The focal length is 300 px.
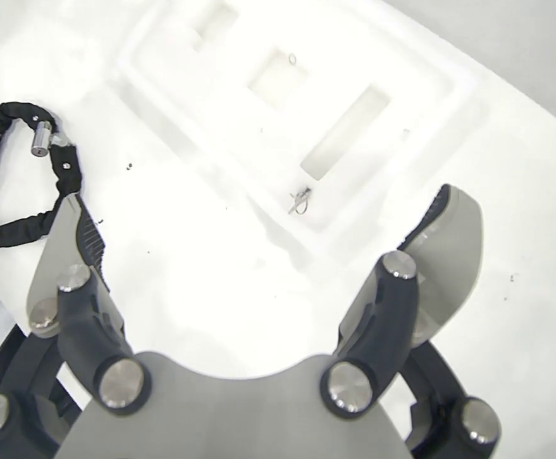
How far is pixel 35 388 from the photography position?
2.95 inches

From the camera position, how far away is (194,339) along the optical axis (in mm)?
362

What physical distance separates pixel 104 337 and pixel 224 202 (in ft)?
0.88

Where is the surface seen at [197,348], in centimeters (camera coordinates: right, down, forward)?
(-9.6, 13.6, 36.4)

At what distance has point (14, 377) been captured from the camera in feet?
0.24

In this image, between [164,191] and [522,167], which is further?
[164,191]

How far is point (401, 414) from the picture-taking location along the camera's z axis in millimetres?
331

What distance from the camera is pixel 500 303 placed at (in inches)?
11.85

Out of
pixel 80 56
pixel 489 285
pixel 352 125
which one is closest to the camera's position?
pixel 352 125

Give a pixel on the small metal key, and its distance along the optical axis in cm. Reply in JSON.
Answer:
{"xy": [299, 201], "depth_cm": 28.6}

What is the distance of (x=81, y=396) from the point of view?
402 mm

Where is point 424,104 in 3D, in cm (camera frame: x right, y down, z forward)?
(12.6, -10.6, 25.4)

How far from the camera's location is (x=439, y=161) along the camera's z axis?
287 millimetres

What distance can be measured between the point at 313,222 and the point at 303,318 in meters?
0.10

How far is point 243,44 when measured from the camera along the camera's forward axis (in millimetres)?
275

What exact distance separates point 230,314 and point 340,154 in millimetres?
210

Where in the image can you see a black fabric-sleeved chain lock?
(9, 183)

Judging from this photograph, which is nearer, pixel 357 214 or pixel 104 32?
pixel 357 214

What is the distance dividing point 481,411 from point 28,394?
0.11 meters

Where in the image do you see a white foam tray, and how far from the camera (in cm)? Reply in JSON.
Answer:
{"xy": [206, 120], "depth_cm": 28.9}
